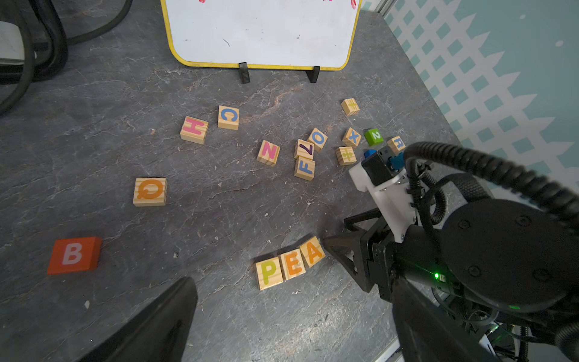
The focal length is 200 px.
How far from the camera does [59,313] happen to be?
18.8 cm

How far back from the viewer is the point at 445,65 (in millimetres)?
606

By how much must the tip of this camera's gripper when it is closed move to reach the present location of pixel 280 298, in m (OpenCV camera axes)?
(-0.014, 0.098, 0.166)

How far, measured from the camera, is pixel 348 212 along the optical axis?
1.137 ft

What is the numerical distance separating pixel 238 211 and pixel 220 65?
22.2cm

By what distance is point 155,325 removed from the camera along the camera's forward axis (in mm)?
71

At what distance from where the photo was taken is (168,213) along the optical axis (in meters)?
0.249

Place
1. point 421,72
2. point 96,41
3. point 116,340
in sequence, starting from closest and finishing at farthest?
point 116,340 < point 96,41 < point 421,72

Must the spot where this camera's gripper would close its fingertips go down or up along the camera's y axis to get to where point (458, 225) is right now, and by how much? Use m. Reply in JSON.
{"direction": "up", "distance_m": 0.018}

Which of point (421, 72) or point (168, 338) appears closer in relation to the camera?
point (168, 338)

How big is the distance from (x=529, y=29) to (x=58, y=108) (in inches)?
34.72

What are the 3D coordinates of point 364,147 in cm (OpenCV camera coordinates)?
(15.0, -5.5, 41.9)

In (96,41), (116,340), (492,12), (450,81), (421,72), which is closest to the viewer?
(116,340)

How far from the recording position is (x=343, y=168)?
378mm

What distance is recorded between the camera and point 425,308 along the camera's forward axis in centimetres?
7.3

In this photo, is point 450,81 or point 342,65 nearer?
point 342,65

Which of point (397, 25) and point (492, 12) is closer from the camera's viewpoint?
point (492, 12)

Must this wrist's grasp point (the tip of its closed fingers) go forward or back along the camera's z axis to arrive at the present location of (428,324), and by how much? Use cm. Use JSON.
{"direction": "back", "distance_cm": 2.6}

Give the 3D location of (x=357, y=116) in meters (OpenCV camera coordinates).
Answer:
(0.145, -0.123, 0.448)

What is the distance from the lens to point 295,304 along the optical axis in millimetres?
264

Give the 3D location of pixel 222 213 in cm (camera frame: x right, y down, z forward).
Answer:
(-9.3, 4.8, 27.2)

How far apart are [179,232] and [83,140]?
154 millimetres

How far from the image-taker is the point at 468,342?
60 mm

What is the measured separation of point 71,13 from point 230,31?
0.227 m

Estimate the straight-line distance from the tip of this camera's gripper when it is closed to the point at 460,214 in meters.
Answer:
0.128

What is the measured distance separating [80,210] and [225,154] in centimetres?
16.8

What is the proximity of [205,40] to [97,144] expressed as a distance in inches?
7.66
